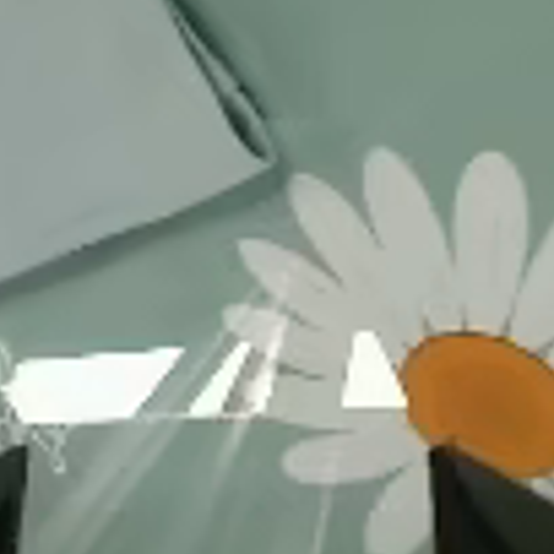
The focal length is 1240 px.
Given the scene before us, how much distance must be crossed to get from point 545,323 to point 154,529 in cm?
14.3

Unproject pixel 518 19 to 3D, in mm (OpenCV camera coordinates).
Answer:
(41, -44, 211)

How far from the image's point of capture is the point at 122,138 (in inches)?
10.44

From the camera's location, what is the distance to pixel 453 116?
0.227 metres

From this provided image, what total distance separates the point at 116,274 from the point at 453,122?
0.098 meters

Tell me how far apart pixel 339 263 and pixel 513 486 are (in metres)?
0.088

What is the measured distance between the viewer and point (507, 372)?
25.4cm

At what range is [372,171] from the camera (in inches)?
9.50

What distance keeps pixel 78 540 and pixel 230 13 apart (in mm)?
185

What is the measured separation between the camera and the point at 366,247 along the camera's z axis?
252mm

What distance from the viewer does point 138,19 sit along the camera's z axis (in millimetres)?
245

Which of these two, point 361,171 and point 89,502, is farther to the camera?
point 89,502

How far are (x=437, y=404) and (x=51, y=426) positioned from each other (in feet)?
0.387

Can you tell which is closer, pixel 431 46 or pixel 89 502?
pixel 431 46

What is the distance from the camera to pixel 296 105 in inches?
9.48

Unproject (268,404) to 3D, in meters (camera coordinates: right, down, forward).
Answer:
(-0.002, 0.030, 0.292)

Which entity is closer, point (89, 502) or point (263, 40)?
point (263, 40)

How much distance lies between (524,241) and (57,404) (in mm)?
147

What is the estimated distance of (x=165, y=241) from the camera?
277 millimetres

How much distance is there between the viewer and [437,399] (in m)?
0.266

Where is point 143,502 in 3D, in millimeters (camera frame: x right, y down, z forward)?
(-36, 61, 336)
